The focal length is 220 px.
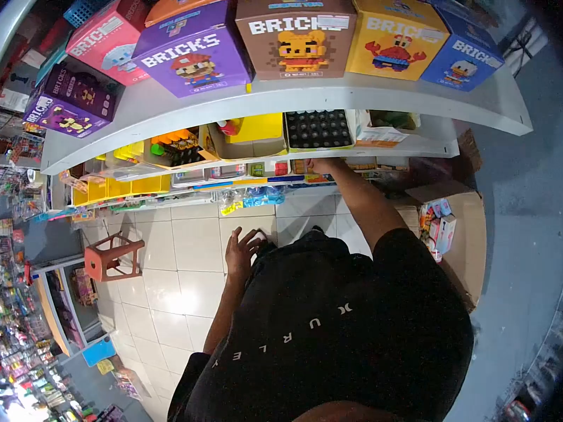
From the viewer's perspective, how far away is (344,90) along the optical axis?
0.571ft

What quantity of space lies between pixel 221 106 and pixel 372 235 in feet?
1.08

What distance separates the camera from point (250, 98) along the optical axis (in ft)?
0.61

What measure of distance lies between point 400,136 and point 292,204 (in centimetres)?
107.1

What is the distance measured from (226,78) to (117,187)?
2.846 feet

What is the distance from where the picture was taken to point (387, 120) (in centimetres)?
28.7

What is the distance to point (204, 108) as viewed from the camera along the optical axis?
196 mm

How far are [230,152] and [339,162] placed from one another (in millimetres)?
280

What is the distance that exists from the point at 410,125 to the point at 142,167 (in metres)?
0.55

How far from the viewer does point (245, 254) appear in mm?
594

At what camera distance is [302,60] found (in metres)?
0.15

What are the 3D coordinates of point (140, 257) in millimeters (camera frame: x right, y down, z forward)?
(-1207, 405, 1552)

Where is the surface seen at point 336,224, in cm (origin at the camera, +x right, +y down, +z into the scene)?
(35.9, 8.6, 139.3)

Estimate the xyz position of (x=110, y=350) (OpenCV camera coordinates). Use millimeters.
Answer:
(-1980, 1658, 1531)

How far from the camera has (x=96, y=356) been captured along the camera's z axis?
135.3cm

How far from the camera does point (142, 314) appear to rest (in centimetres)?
156.4

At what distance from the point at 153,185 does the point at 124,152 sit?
17.77 inches

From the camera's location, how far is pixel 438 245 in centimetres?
80.4
